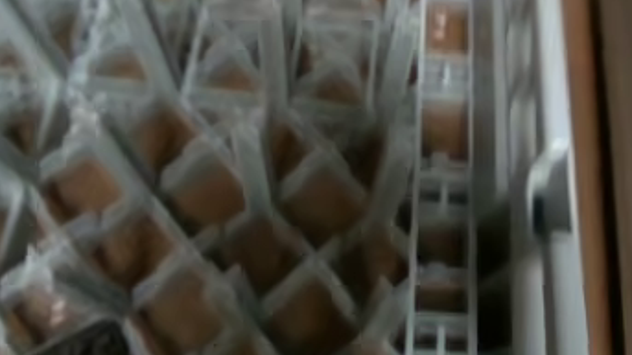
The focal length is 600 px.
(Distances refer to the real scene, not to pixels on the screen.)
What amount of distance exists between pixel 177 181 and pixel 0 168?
0.070 m

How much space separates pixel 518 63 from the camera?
241 millimetres

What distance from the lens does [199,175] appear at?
0.974ft

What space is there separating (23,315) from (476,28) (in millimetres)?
248

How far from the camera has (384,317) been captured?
263mm

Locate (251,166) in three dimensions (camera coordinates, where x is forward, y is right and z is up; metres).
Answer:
(0.230, -0.023, 0.004)

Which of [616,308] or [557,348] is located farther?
[616,308]

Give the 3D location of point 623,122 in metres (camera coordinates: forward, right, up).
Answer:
(0.307, 0.168, 0.030)

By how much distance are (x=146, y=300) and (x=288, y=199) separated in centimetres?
7.5

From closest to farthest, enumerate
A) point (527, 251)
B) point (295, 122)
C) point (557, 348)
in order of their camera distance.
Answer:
point (557, 348) < point (527, 251) < point (295, 122)

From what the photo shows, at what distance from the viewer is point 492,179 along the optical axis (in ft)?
0.819

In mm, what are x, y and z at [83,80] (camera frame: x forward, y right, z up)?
(297, -108, 47)

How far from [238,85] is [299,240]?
0.285 ft

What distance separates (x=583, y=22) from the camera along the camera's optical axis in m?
0.334

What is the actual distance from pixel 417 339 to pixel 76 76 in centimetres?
20.1

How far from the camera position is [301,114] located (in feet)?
0.974

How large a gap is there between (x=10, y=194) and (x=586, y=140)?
279 millimetres

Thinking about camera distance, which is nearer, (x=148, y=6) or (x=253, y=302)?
(x=148, y=6)

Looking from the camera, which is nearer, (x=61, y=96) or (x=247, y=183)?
(x=247, y=183)

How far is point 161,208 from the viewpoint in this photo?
283mm

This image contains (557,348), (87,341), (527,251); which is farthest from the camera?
(527,251)

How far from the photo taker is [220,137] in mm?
283

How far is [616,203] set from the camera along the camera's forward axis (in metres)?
0.287
